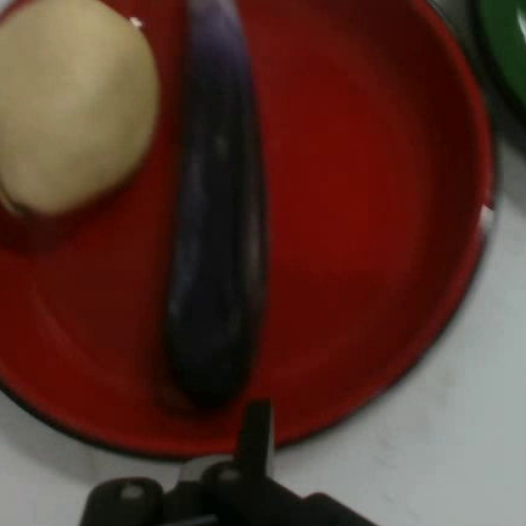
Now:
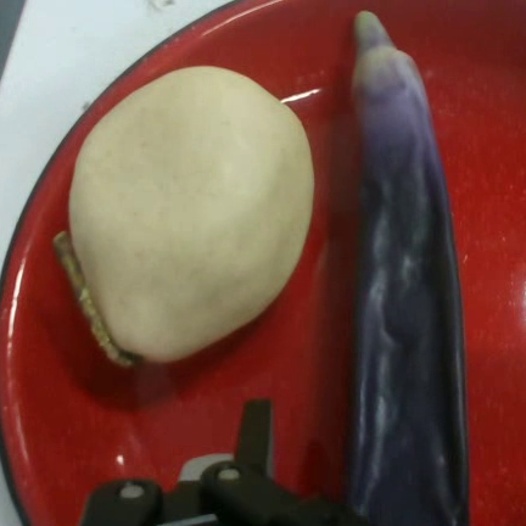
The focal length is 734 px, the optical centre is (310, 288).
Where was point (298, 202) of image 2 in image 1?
[141, 96]
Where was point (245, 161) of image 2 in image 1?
[93, 63]
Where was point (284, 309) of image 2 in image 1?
[146, 182]
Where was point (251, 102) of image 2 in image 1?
[98, 20]
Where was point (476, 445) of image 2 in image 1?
[281, 273]
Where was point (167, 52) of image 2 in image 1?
out of view
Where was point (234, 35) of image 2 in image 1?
out of view
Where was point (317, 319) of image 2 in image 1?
[170, 188]
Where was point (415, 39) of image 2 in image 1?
out of view
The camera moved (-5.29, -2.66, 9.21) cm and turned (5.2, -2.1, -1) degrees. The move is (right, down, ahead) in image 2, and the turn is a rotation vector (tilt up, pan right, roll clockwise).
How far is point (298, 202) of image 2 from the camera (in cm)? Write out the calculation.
In image 1: (141, 96)
Lens distortion: small
Corrected for the turn = (141, 96) rotated by (-5.2, 2.1, 1) degrees = (175, 164)
Disparity in x = 175 - 298 = -123 px
Pixels from centre = 175 - 310 = -135 px
Depth = (focal length · move right - pixels from centre · move ahead) / disparity = (734 · (-5.29) - (-135) · 9.21) / (-123) = (-3882.86 - (-1243.35)) / (-123) = -2639.51 / (-123) = 21.5 cm
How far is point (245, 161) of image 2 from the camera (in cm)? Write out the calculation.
In image 1: (93, 63)
Lens distortion: small
Corrected for the turn = (93, 63) rotated by (-5.2, 2.1, 1) degrees = (130, 133)
Disparity in x = 130 - 245 = -115 px
Pixels from centre = 130 - 310 = -180 px
Depth = (focal length · move right - pixels from centre · move ahead) / disparity = (734 · (-5.29) - (-180) · 9.21) / (-115) = (-3882.86 - (-1657.8)) / (-115) = -2225.06 / (-115) = 19.3 cm
